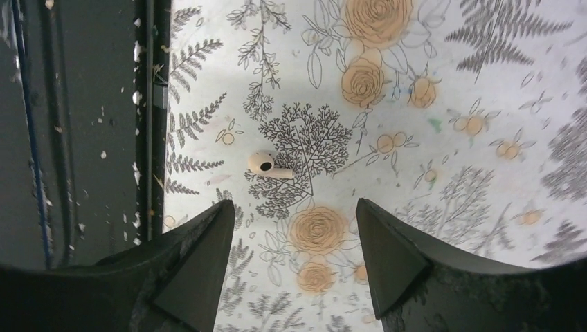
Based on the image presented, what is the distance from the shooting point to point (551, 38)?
18.1 cm

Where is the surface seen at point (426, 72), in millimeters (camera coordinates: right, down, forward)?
(80, -60, 183)

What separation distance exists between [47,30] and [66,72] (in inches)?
0.86

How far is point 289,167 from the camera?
0.651ft

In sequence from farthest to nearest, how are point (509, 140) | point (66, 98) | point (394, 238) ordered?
point (509, 140) > point (66, 98) > point (394, 238)

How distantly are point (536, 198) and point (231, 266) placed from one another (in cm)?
23.2

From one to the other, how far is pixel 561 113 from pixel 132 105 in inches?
10.90

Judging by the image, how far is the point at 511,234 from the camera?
0.229 meters

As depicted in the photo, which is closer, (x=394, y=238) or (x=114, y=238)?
(x=394, y=238)

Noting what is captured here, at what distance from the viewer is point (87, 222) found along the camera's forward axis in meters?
0.201

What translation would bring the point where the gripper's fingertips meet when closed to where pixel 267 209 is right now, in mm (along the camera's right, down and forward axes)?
(-19, 9, 59)

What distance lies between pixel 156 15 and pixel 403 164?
17.6 cm

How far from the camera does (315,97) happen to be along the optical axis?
0.604 ft

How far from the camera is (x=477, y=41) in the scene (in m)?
0.179

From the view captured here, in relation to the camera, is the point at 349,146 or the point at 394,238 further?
the point at 349,146

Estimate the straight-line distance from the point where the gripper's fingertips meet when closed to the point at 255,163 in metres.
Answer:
0.058

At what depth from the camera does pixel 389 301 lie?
98 millimetres

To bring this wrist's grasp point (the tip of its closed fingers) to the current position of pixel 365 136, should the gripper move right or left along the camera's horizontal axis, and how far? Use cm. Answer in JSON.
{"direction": "right", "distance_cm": 4.6}

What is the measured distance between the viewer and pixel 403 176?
8.13 inches

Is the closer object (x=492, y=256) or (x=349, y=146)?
(x=349, y=146)

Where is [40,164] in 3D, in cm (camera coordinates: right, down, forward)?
(-16.0, -0.3, 18.5)

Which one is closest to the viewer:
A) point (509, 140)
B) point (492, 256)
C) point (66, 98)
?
point (66, 98)

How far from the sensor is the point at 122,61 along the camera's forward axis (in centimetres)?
16.9

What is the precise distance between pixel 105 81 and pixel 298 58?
11.3cm

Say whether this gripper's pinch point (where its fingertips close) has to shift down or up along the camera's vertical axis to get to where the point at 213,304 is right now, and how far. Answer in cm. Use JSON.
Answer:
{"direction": "down", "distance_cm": 3.4}

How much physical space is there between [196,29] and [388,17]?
0.360 ft

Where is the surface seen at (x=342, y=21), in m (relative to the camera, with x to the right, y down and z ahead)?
(0.026, -0.085, 0.171)
